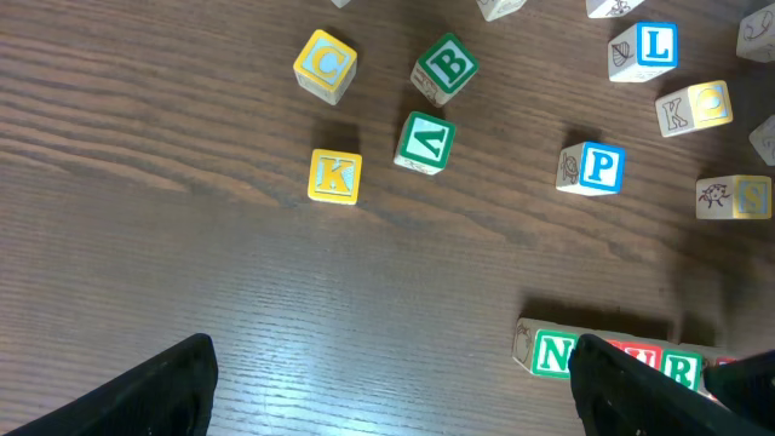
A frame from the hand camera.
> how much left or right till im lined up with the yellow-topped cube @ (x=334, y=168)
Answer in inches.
1.3 in to the left.
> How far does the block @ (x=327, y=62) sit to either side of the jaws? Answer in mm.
38 mm to the left.
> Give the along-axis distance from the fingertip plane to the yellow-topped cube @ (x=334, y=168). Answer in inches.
~6.2 in.
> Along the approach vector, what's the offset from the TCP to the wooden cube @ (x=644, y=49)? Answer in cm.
~21.6 cm.
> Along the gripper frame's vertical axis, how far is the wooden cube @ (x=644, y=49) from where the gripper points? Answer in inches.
2.3 in up.
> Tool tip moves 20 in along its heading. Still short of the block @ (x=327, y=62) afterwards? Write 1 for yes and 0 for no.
0
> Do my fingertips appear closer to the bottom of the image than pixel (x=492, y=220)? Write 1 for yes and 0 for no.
1.
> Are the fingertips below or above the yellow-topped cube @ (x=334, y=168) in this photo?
Below.
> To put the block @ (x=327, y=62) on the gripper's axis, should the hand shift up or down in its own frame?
Up.
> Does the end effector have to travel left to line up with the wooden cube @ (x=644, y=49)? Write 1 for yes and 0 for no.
0
